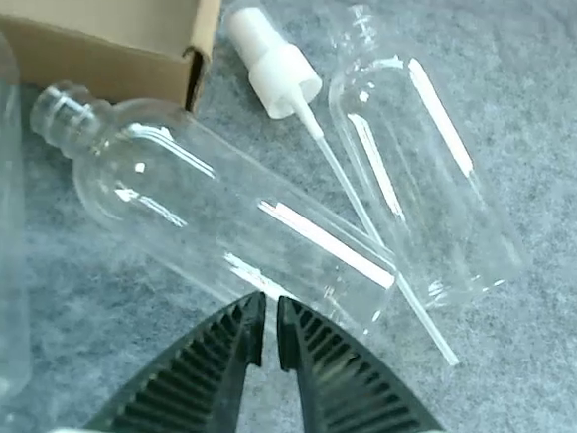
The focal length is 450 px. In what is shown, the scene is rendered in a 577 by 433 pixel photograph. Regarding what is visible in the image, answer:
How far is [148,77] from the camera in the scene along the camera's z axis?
0.135 m

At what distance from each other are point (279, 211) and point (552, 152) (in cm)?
14.1

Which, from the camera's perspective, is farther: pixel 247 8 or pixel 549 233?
pixel 549 233

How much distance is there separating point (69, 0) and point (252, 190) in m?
0.091

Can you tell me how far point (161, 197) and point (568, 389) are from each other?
0.176 m

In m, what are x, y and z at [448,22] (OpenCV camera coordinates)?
(0.076, -0.093, 0.213)

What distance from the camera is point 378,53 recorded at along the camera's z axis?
194 mm

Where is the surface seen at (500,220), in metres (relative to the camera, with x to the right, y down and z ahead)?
(0.091, 0.002, 0.190)

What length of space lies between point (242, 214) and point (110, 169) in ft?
0.147

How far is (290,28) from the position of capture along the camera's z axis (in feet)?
0.604

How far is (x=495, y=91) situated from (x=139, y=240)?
173mm

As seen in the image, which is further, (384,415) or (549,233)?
(549,233)

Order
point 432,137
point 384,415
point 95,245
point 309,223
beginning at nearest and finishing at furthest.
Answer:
point 384,415, point 95,245, point 309,223, point 432,137

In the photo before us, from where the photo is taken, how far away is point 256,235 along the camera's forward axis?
157 mm

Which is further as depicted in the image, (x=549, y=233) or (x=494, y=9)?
(x=494, y=9)

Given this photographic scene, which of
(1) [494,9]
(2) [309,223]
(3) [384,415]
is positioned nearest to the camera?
(3) [384,415]

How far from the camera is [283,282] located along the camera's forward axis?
155mm

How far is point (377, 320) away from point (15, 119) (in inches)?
5.40

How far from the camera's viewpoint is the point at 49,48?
127mm

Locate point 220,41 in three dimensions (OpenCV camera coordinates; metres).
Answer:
(-0.026, -0.067, 0.174)

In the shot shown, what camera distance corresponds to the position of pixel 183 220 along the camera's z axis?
0.151m

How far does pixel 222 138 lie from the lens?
0.533ft

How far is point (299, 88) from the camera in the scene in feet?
0.518
